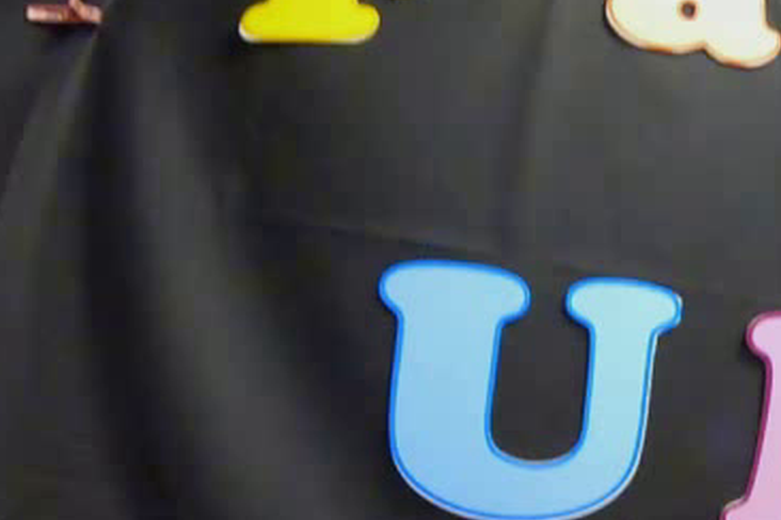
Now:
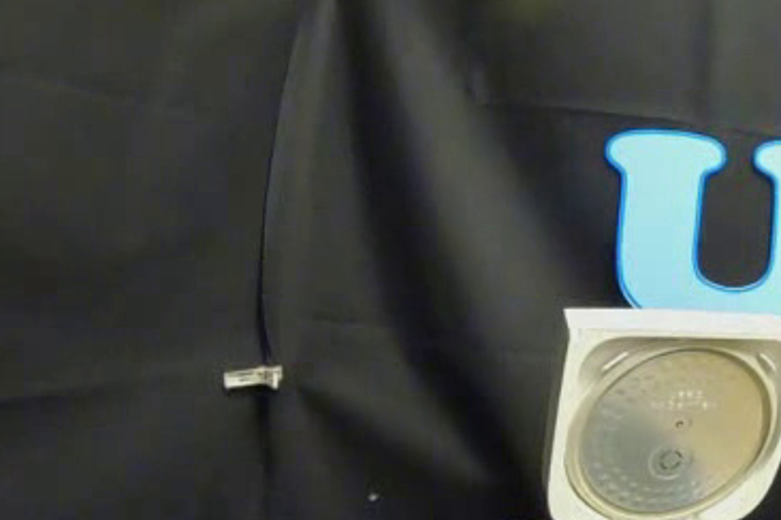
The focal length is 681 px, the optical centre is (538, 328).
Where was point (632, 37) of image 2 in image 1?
[427, 140]
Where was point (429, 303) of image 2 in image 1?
[155, 463]
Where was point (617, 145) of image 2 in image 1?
[395, 279]
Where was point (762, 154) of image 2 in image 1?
[577, 296]
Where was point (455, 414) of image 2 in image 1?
out of view
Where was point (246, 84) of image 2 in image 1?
out of view
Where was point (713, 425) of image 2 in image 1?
out of view
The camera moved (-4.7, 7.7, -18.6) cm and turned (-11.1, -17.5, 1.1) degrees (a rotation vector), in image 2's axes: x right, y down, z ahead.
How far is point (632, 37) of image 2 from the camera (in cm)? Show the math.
Match in image 1: (427, 140)
Lens distortion: too large to triangulate
Estimated depth ≈ 86.5 cm
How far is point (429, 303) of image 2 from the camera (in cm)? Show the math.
Match in image 1: (155, 463)
Lens distortion: too large to triangulate
Estimated depth ≈ 97.0 cm
